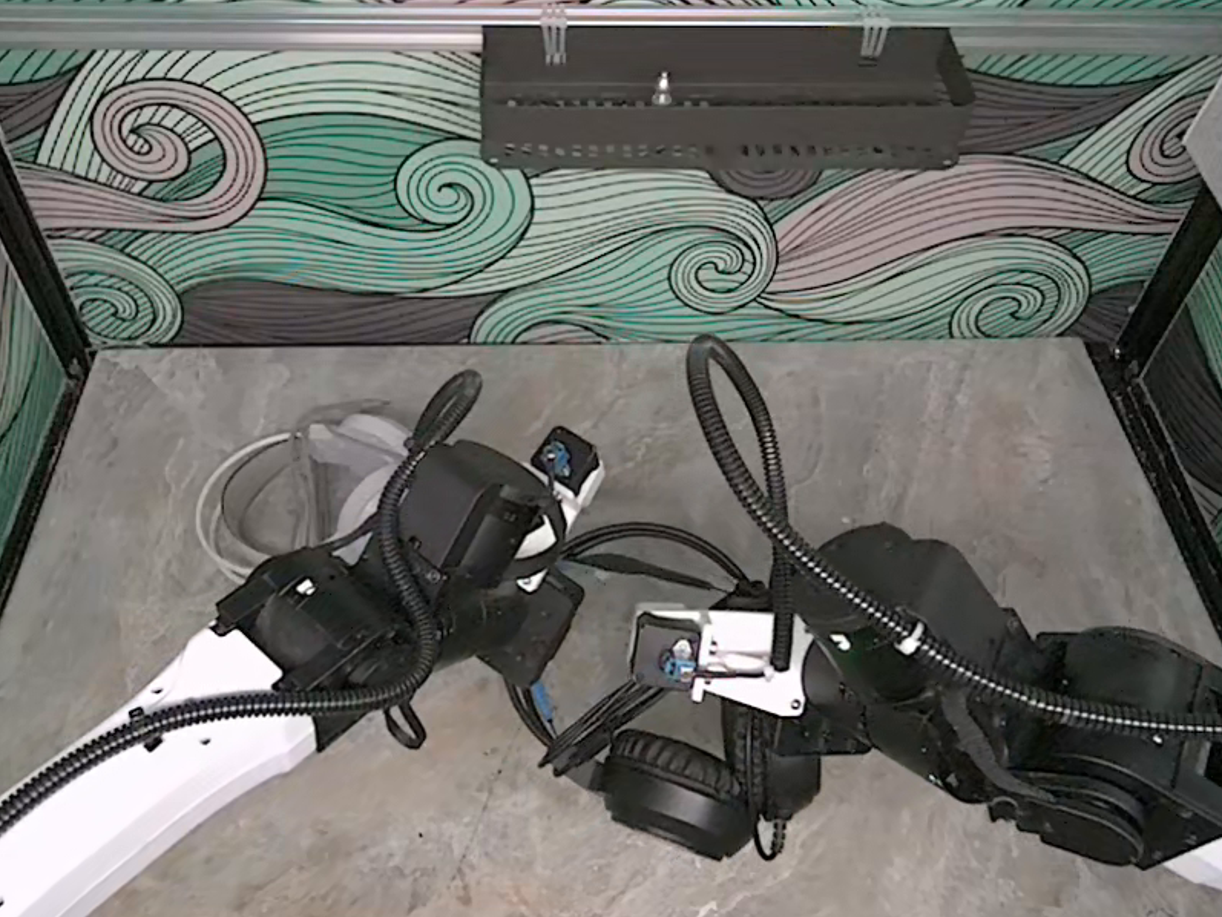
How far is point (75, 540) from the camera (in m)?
1.082
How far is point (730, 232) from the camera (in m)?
1.195
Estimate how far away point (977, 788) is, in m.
0.481
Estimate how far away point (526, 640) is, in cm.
66.9
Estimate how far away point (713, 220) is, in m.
1.188
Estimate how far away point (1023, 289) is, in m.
1.251
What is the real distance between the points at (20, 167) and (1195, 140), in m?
1.124
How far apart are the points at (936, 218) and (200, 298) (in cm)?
79.7
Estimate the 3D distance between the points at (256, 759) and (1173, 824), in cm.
36.9
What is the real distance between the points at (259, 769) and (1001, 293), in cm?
102.8
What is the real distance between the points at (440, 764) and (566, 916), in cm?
16.1
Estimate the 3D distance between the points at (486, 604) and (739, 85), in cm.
57.4
